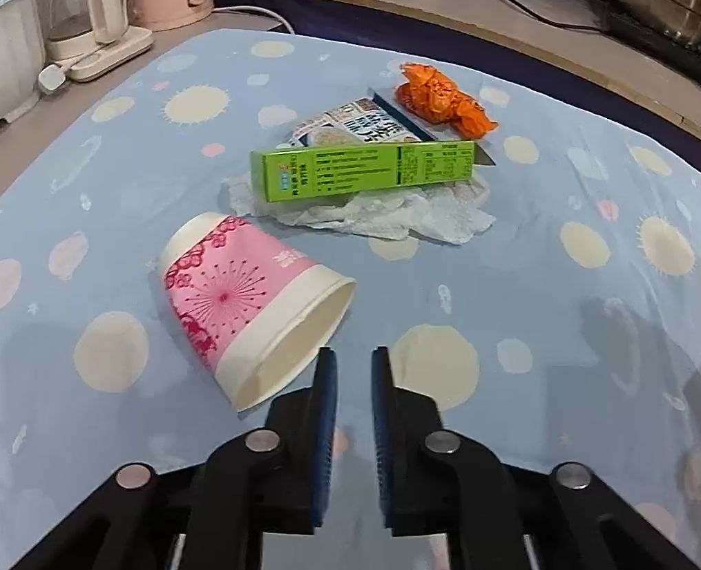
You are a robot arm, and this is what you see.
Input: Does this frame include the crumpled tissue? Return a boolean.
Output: True
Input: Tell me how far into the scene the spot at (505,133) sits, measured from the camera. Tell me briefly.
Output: The camera is 35.1 cm from the spot at (505,133).
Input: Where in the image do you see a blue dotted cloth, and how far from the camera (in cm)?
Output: (596,297), 25.9 cm
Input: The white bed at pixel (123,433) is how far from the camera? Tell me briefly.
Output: I can't see the white bed here.
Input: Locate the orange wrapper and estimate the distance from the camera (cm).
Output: (439,99), 32.5 cm
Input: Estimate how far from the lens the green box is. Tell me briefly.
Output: About 24.7 cm from the camera.
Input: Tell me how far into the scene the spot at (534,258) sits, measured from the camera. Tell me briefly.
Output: About 27.5 cm from the camera.
